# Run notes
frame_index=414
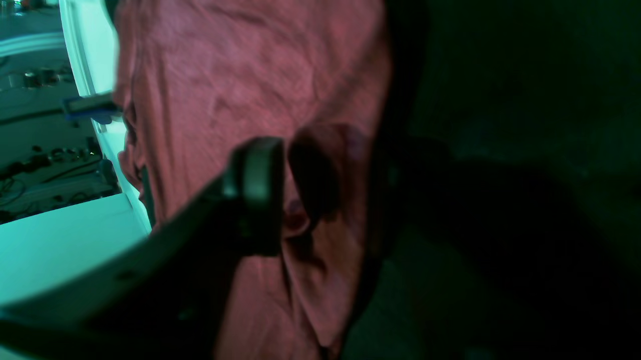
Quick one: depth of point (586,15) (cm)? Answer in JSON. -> {"value_cm": 5}
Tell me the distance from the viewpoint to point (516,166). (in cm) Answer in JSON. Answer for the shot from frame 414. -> {"value_cm": 8}
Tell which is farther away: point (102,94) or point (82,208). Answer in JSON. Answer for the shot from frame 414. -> {"value": "point (82,208)"}
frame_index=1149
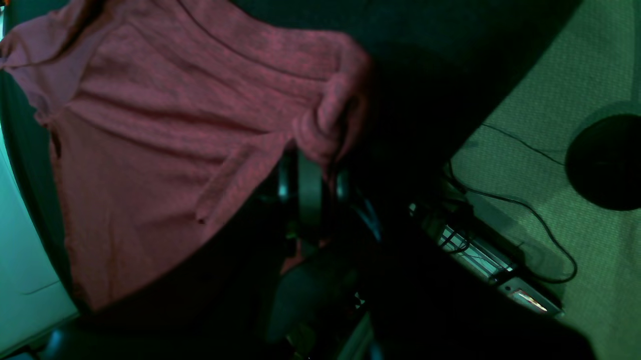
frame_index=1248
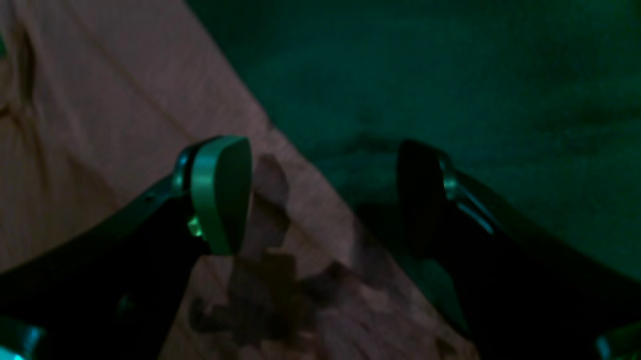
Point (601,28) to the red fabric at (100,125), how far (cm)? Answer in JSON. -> {"value_cm": 26}
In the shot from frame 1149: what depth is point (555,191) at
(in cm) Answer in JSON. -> {"value_cm": 69}
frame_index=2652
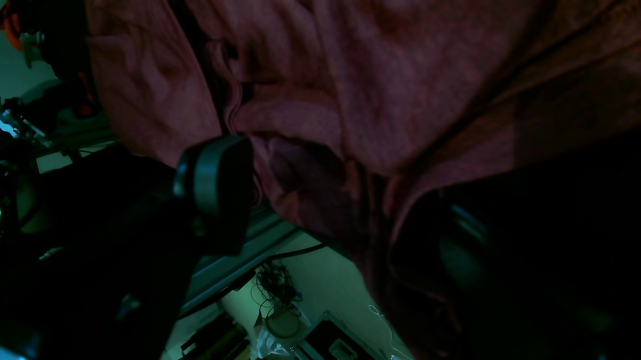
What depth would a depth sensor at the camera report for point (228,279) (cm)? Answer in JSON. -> {"value_cm": 32}
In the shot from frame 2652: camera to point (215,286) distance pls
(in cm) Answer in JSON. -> {"value_cm": 31}
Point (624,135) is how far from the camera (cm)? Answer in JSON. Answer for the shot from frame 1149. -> {"value_cm": 59}
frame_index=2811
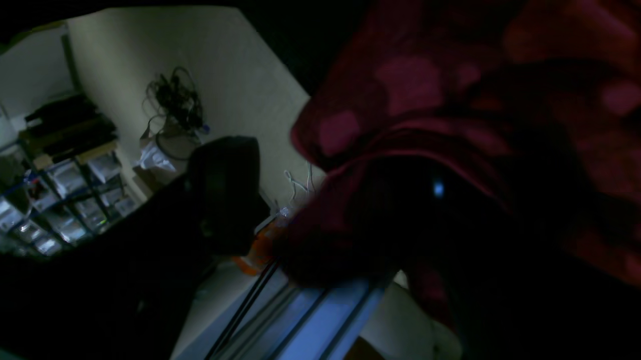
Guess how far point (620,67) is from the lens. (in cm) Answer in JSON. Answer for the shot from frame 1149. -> {"value_cm": 57}
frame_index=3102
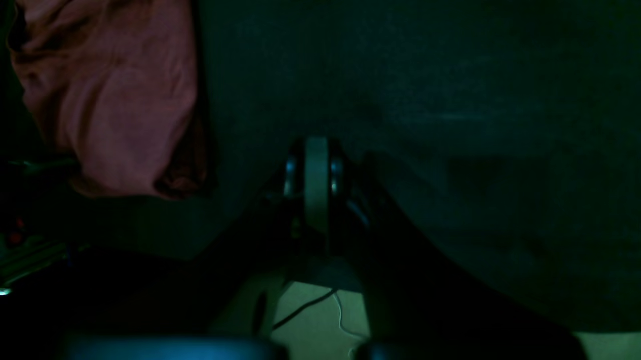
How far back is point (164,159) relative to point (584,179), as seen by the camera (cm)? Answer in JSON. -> {"value_cm": 10}
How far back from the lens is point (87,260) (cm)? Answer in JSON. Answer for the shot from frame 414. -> {"value_cm": 82}
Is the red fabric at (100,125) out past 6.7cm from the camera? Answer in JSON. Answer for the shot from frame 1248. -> {"value": true}
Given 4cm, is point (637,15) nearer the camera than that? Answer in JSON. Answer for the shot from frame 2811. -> {"value": false}
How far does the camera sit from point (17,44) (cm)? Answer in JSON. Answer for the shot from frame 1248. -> {"value_cm": 15}
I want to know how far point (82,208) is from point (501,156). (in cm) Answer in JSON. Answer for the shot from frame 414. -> {"value_cm": 126}
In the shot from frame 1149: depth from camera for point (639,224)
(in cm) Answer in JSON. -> {"value_cm": 62}
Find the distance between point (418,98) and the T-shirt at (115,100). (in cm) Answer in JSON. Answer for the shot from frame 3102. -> {"value_cm": 26}
